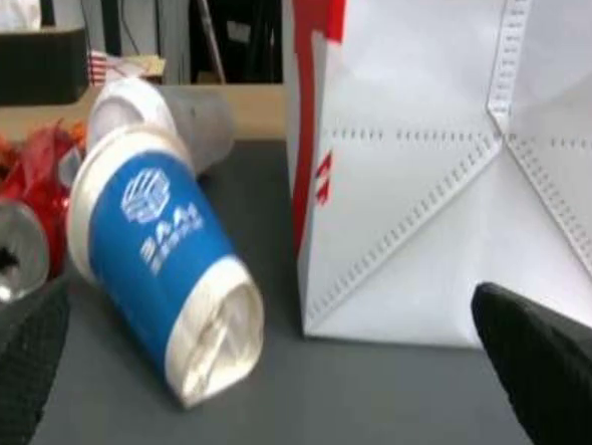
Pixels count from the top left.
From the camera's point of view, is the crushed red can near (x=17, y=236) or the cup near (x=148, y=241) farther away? crushed red can
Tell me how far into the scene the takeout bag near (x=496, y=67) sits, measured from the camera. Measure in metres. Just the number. 0.231
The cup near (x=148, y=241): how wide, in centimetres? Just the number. 7.3
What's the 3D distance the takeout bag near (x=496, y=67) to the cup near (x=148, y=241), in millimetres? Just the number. 184
